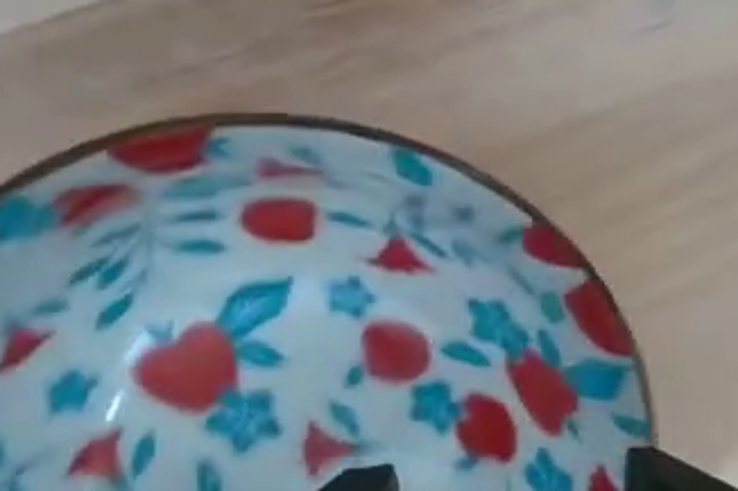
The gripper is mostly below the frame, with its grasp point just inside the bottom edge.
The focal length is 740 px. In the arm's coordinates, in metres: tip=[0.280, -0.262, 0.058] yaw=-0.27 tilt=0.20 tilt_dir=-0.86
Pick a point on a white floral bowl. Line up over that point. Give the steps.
White floral bowl: pixel (247, 304)
Spot straight below the gripper: (444, 326)
Gap right in the image ~ -0.040 m
Gap up in the image ~ 0.007 m
Image right, in the arm's axes = (cos(yaw), sin(yaw)) = (cos(-0.27), sin(-0.27)) = (0.964, -0.267)
Image up, in the arm's axes = (-sin(yaw), cos(yaw)) = (0.267, 0.964)
Move = gap right * image right + gap up * image up = -0.040 * (0.964, -0.267) + 0.007 * (0.267, 0.964) = (-0.037, 0.017) m
Target = tip + move = (0.280, -0.262) + (-0.037, 0.017) = (0.243, -0.245) m
Distance to move = sqrt((-0.037)**2 + 0.017**2) = 0.041 m
Lined up already (within 0.02 m)? 0.041 >= 0.02, so no
